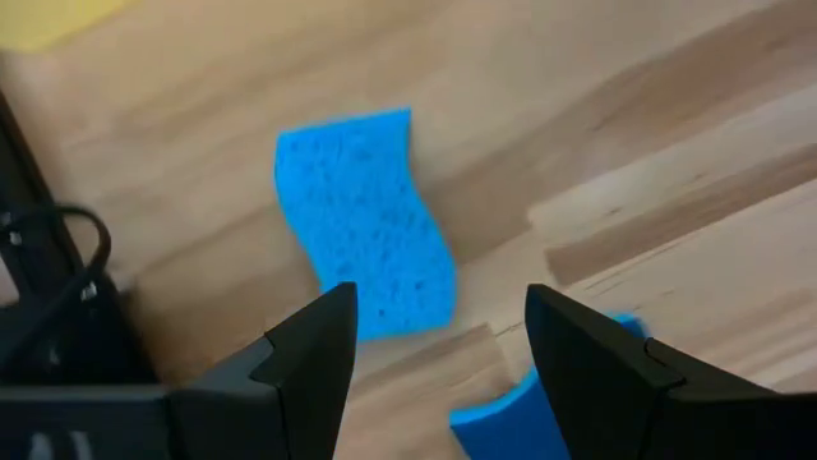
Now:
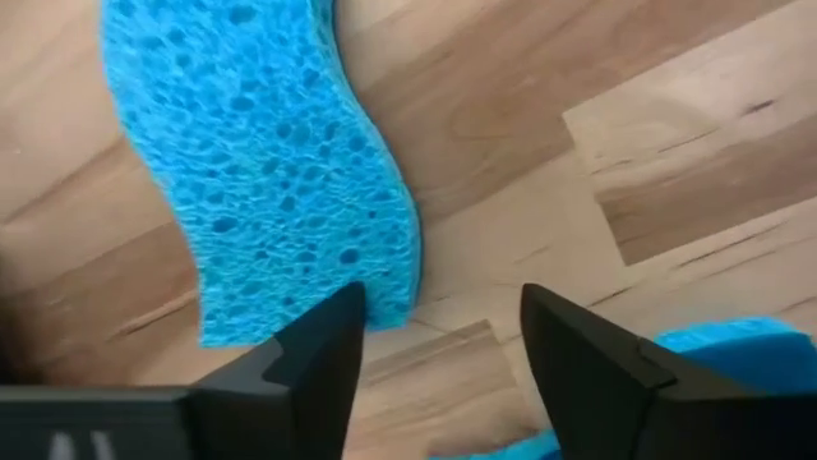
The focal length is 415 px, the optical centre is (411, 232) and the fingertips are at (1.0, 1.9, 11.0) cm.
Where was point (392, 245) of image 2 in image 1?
[447, 278]
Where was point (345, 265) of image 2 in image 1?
[417, 290]
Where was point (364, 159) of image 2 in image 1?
[434, 233]
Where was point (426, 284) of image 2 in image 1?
[454, 301]
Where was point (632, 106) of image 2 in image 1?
[560, 208]
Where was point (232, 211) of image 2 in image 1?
[350, 259]
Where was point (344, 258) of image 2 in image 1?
[416, 286]
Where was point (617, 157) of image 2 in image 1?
[553, 233]
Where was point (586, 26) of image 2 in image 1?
[541, 165]
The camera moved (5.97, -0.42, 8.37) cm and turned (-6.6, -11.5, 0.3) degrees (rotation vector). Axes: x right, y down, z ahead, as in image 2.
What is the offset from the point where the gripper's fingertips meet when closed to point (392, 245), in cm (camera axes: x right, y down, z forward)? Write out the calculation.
Match in image 1: (447, 278)
Lens distortion: small
Corrected for the turn = (447, 278) rotated by (6.6, 11.5, -0.3) degrees = (533, 230)
Shift in x = 533 - 392 = 141 px
Pixels from centre = 533 - 411 = 122 px
Depth = (focal length * move right - pixels from centre * move ahead) / shift = (415 * 5.97 - 122 * 8.37) / 141 = (2477.55 - 1021.14) / 141 = 1456.41 / 141 = 10.3 cm
Right of the camera = (x - centre x) * depth / focal length = (392 - 411) * 10.3 / 415 = -0.5 cm
Down from the camera = (y - centre y) * depth / focal length = (245 - 232) * 10.3 / 415 = 0.3 cm
Offset = (right, down, depth) - fingertips = (-0.5, 0.3, 10.3) - (1.0, 1.9, 11.0) = (-1.5, -1.6, -0.7) cm
Between the fingers? maybe
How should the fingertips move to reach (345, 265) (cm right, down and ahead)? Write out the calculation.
Match in image 1: (417, 290)
Lens distortion: small
Corrected for the turn = (417, 290) rotated by (6.6, 11.5, -0.3) degrees = (502, 242)
Shift in x = 502 - 345 = 157 px
Pixels from centre = 502 - 411 = 91 px
Depth = (focal length * move right - pixels from centre * move ahead) / shift = (415 * 5.97 - 91 * 8.37) / 157 = (2477.55 - 761.67) / 157 = 1715.88 / 157 = 10.9 cm
Right of the camera = (x - centre x) * depth / focal length = (345 - 411) * 10.9 / 415 = -1.7 cm
Down from the camera = (y - centre y) * depth / focal length = (265 - 232) * 10.9 / 415 = 0.9 cm
Offset = (right, down, depth) - fingertips = (-1.7, 0.9, 10.9) - (1.0, 1.9, 11.0) = (-2.7, -1.0, -0.1) cm
Between the fingers? maybe
